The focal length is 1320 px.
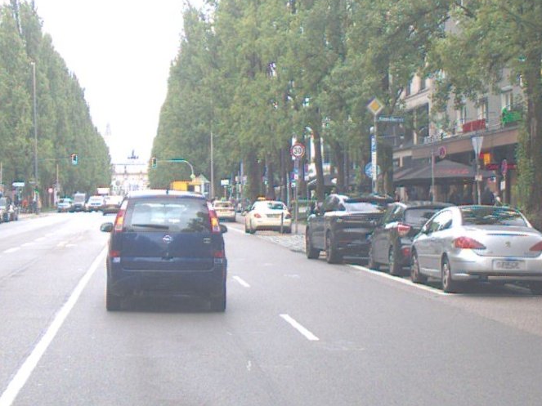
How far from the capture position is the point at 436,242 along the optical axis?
926 inches

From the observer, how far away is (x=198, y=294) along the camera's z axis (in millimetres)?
18137

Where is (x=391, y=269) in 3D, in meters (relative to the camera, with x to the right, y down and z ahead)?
(2.61, 1.41, 29.25)

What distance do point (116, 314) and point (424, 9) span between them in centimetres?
2159

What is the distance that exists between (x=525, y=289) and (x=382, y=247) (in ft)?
19.2

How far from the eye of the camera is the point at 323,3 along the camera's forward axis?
193 ft

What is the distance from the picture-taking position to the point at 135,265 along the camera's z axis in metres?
17.4

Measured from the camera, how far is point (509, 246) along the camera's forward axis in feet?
71.8

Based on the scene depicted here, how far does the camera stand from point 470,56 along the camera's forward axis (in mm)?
36132

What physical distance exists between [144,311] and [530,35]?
15924 millimetres

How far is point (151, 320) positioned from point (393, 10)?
2132 centimetres

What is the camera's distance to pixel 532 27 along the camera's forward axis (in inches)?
1200

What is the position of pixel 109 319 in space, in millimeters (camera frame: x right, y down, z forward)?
(-2068, 1422, 16787)

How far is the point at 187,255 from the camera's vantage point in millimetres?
17358

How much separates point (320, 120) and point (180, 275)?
4654cm

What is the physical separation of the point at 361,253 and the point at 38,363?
20.9 meters

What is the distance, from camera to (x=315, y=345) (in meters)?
14.0

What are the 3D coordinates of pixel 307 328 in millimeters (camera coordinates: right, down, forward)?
(433, 1437, 15942)
